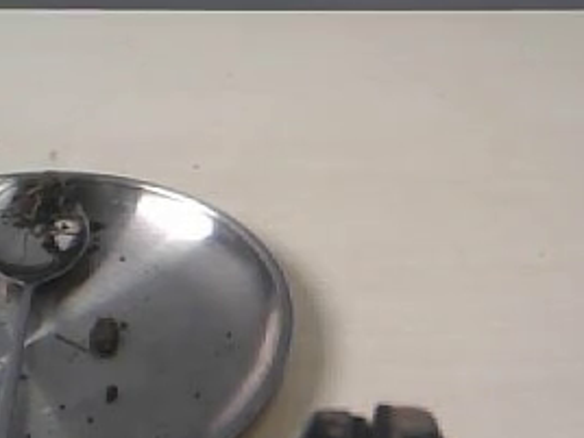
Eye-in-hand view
In this photo, does pixel (358, 314) lie less than 200 mm from the point the shot was taken from?
A. Yes
B. No
-> B
Camera distance of pixel (569, 271)?
A. 1864 mm
B. 225 mm
C. 455 mm
D. 921 mm
-> C
How much farther than pixel (543, 362) is pixel (552, 168) from the camera?
A. 117 mm
B. 42 mm
C. 25 mm
D. 71 mm
-> A
What depth would a depth sensor at the camera report for pixel (561, 310)?
A. 303 mm
B. 623 mm
C. 434 mm
-> C
In terms of distance from the camera, by what margin does pixel (325, 27) exceed pixel (484, 404)?
A. 83 mm
B. 486 mm
C. 149 mm
D. 269 mm
-> D
Distance of pixel (561, 310) relative to pixel (552, 168)?
A. 112 mm
B. 210 mm
-> A
